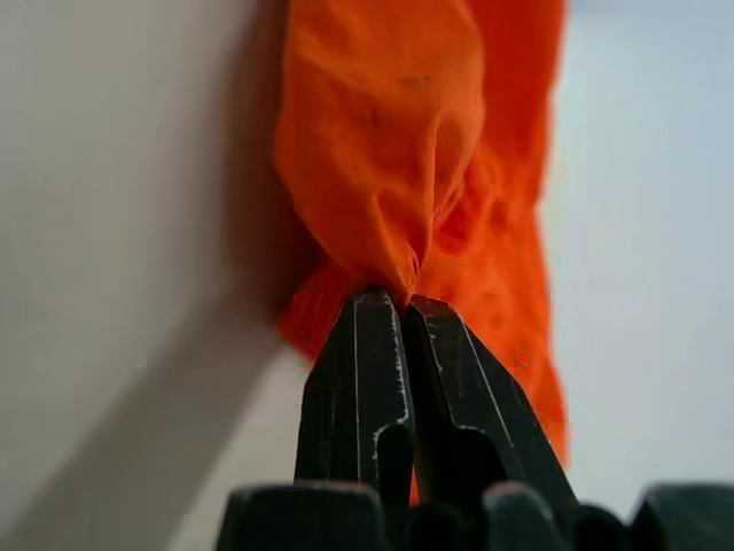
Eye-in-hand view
Question: Does point [414, 87] lie beyond 0.2 m of the camera? Return a boolean.
Answer: False

Question: So how far away from us is point [388, 224] in this picture? Report lengths in meters.
Answer: 0.090 m.

Question: Now find how far point [445, 86] is from point [388, 224]. Report lengths in meters.
Answer: The distance is about 0.036 m.

Question: Farther one, point [335, 93] or point [450, 373]?
Answer: Probably point [335, 93].

Question: How far away from the viewer does point [445, 86] sit? Report lengths in meters.
Answer: Maybe 0.100 m.

Question: Say how far point [341, 57] is from point [335, 93]. Report lengths in meters.
Answer: It comes to 0.010 m.

Question: Has point [341, 57] got more than 0.06 m of space between it and the camera? Return a boolean.
Answer: True

Question: I'd like to know the distance between point [450, 373] and point [414, 87]. Report lengths in meters.
Answer: I'd say 0.062 m.

